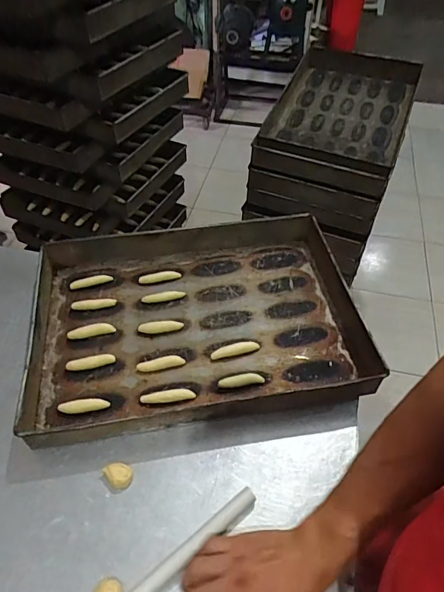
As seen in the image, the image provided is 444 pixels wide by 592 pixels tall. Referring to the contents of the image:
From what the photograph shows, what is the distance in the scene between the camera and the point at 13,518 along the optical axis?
0.53 meters

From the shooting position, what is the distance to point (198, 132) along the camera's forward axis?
2.60 metres

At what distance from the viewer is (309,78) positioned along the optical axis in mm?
1310

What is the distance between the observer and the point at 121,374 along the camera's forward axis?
2.151ft

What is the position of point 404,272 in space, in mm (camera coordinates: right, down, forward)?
(839, -106, 1967)

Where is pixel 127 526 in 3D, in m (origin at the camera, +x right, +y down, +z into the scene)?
(-0.115, 0.281, 0.521)

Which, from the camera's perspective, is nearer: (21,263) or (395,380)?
(21,263)

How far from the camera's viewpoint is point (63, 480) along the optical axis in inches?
21.74

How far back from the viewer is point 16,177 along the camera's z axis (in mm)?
1206

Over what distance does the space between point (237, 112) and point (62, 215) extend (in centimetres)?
178.4

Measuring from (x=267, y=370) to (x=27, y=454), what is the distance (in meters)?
0.36

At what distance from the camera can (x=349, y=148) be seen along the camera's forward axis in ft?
3.84

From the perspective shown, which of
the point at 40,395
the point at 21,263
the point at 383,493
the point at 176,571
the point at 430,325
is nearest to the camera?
the point at 383,493

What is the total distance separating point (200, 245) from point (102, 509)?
470 millimetres

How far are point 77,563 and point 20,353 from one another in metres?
0.31

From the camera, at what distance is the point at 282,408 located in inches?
24.53

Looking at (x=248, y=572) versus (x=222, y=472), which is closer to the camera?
(x=248, y=572)

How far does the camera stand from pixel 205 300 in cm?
74.6

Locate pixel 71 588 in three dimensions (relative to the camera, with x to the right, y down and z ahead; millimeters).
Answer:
(-170, 329, 481)

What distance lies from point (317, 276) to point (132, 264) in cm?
34.4

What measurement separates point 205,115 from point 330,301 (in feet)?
7.34

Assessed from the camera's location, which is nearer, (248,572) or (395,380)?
(248,572)

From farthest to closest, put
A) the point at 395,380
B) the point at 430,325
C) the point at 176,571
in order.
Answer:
the point at 430,325, the point at 395,380, the point at 176,571
